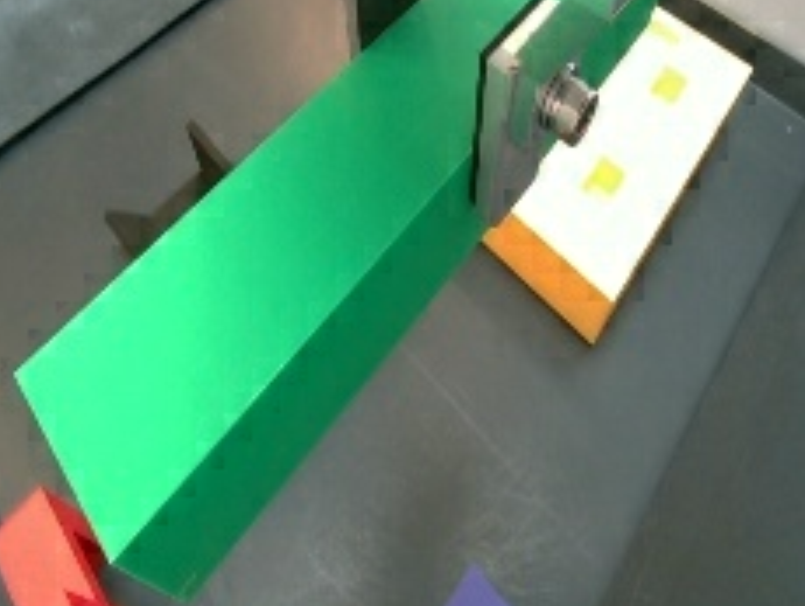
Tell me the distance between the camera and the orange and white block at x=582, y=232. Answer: 0.387 meters
